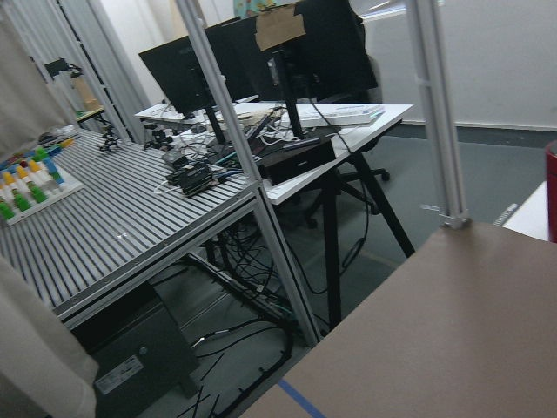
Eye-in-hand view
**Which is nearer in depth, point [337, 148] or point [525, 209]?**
Should be point [525, 209].

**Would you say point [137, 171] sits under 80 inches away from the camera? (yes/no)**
Yes

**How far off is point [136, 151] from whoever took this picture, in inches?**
It's roughly 68.7 inches from the lens.

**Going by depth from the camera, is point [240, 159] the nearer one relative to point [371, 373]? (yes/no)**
No

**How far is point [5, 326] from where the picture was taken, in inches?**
Maybe 29.2 inches.

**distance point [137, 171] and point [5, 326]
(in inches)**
My estimate is 33.7 inches.

